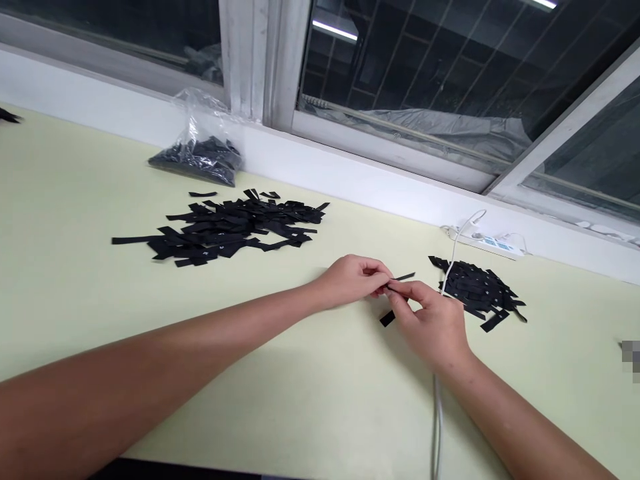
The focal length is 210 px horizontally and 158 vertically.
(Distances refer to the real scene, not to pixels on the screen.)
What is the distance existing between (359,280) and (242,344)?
0.141m

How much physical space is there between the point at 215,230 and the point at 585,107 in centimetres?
80.8

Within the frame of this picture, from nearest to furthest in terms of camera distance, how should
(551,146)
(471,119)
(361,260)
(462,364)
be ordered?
1. (462,364)
2. (361,260)
3. (551,146)
4. (471,119)

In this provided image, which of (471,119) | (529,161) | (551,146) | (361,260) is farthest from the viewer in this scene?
(471,119)

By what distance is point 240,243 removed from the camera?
0.385 m

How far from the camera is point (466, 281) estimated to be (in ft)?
1.239

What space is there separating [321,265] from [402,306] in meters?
0.173

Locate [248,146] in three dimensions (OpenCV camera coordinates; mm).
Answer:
(-175, -316, 593)

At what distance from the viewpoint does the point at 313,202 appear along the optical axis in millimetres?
556

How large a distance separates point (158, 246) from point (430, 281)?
447mm

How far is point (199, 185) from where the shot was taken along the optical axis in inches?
21.07

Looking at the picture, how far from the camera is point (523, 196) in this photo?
0.529 metres

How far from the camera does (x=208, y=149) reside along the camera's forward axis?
1.750 ft

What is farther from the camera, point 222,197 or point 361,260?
point 222,197

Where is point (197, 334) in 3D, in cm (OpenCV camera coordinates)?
(-9.7, 10.3, 20.2)

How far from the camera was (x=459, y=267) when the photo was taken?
0.408 meters

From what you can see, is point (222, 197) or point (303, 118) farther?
point (303, 118)

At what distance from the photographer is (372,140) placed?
0.604 m

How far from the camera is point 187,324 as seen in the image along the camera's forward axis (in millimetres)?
212

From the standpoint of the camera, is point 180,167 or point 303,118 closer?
point 180,167

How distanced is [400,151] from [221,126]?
1.531 feet

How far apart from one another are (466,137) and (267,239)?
0.814 m

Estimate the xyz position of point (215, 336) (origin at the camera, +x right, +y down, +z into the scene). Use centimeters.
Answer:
(-8.4, 10.7, 20.3)
